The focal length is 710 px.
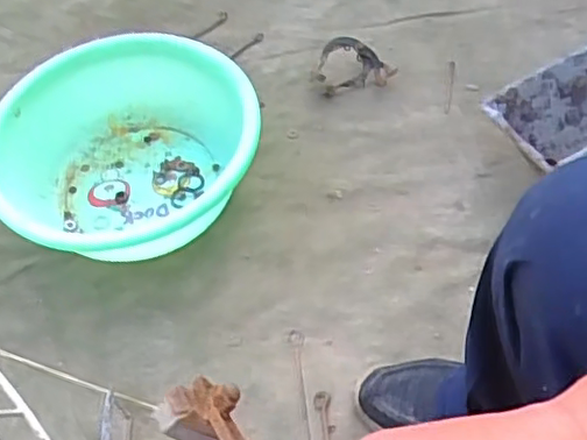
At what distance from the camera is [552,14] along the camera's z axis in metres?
1.097

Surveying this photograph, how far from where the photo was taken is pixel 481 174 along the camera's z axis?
945 millimetres

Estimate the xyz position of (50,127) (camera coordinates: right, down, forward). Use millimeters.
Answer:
(-339, -129, 988)

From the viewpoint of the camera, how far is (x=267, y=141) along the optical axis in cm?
100.8

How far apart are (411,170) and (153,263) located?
362 mm

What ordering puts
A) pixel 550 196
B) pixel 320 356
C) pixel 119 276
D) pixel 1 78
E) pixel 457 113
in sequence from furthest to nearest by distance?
pixel 1 78 → pixel 457 113 → pixel 119 276 → pixel 320 356 → pixel 550 196

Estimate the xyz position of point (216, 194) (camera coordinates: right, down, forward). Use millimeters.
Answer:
(-94, -30, 864)

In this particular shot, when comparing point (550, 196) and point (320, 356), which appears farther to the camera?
point (320, 356)

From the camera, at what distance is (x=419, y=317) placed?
834 mm

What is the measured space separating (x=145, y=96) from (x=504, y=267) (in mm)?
747

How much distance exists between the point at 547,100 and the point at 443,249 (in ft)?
0.754

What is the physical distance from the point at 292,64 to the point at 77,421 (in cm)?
59.6

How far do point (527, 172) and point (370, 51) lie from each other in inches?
11.37

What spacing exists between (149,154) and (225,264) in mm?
223

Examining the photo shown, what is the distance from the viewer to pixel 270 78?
3.535ft

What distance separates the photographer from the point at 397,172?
95.8 cm

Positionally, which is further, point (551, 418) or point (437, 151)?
point (437, 151)

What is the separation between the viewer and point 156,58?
962mm

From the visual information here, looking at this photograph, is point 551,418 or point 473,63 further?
point 473,63

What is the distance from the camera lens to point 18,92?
0.936m

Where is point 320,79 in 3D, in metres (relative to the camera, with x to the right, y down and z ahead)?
(0.039, -0.202, 1.025)

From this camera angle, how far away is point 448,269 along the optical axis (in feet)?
2.856

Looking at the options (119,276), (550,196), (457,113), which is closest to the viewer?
(550,196)
